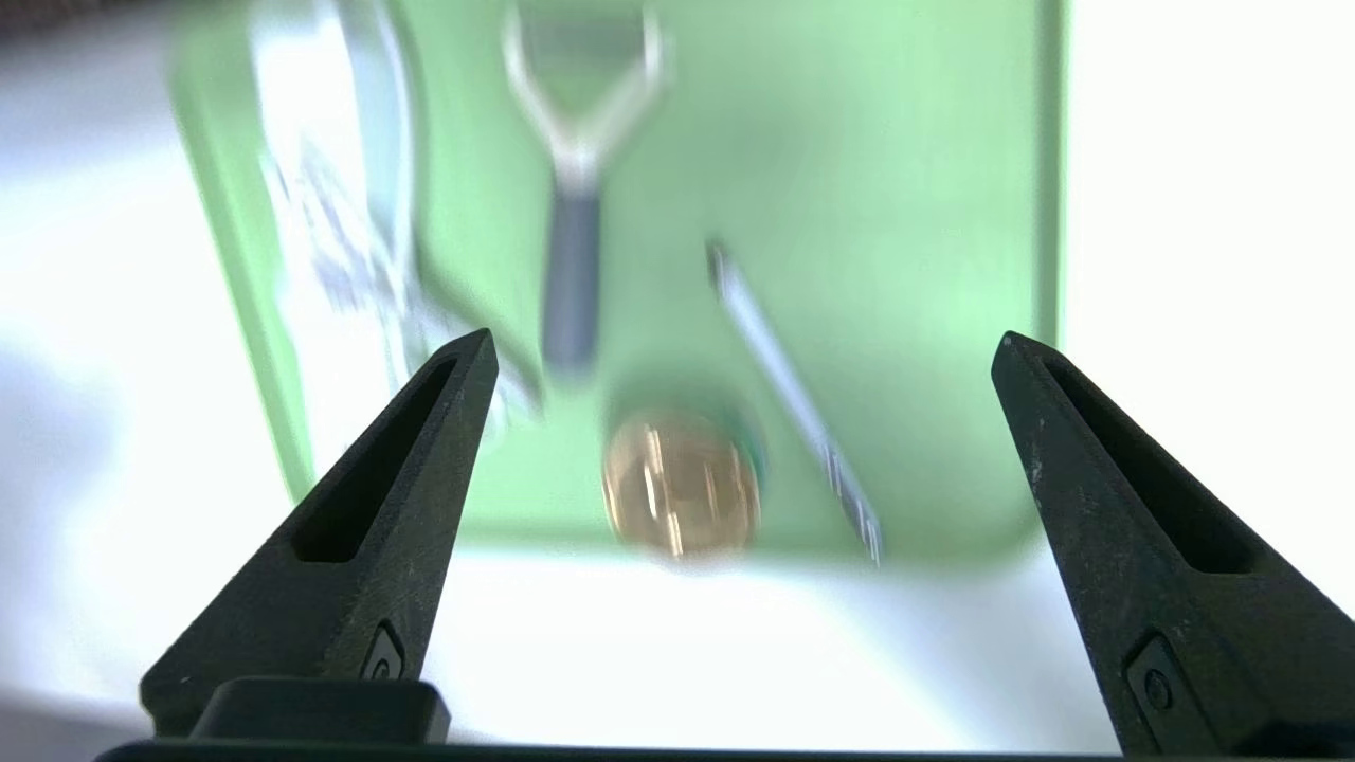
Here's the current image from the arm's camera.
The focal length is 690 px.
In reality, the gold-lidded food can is 6.5 cm wide.
